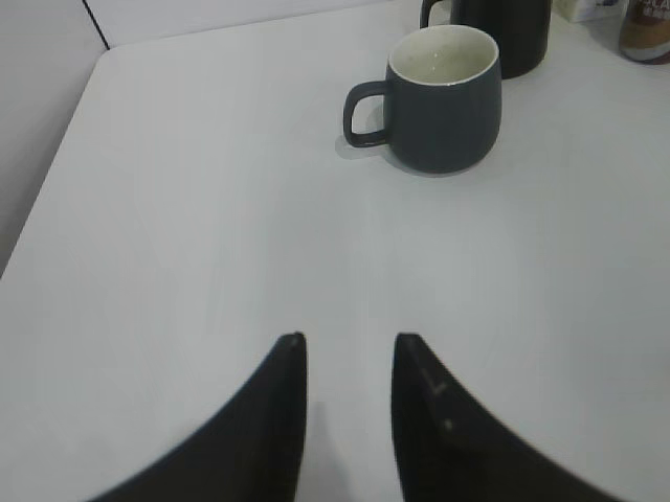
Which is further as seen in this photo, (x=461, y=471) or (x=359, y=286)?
(x=359, y=286)

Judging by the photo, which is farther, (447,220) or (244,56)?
(244,56)

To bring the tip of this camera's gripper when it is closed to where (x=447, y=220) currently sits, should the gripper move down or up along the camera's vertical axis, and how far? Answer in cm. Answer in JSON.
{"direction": "up", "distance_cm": 4.5}

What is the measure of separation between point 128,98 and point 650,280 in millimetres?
492

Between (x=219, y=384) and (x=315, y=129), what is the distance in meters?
0.246

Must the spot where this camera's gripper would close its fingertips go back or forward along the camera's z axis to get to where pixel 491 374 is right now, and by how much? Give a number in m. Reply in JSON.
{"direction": "forward", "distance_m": 0.172}

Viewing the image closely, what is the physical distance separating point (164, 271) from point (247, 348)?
0.097 metres

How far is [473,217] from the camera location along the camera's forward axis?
1.217 ft

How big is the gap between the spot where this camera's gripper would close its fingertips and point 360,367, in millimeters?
191

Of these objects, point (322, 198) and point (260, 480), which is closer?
point (260, 480)

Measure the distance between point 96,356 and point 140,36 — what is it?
1.401 ft

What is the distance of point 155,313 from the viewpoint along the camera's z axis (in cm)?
35.2

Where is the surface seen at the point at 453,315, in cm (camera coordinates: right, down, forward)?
(7.4, 5.1, 32.0)

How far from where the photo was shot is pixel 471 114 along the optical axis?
14.37 inches

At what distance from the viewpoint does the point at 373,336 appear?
12.51 inches

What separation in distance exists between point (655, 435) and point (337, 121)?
1.082 ft

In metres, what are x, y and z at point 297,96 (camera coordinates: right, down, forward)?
(-0.036, -0.133, 0.501)

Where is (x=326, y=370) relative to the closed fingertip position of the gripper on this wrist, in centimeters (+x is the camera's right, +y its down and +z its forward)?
(-0.8, 4.6, 18.7)

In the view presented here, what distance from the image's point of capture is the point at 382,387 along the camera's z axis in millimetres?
295

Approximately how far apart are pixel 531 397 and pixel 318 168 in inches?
9.33

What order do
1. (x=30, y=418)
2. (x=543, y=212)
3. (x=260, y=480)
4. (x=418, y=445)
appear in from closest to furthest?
(x=260, y=480)
(x=418, y=445)
(x=30, y=418)
(x=543, y=212)

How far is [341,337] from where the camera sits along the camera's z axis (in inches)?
12.60

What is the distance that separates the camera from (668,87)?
437 millimetres

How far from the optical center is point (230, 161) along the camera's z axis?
0.449 meters

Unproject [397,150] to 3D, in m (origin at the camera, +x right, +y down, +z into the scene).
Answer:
(0.050, -0.067, 0.411)

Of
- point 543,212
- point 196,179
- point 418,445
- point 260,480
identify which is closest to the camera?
point 260,480

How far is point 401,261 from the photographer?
353mm
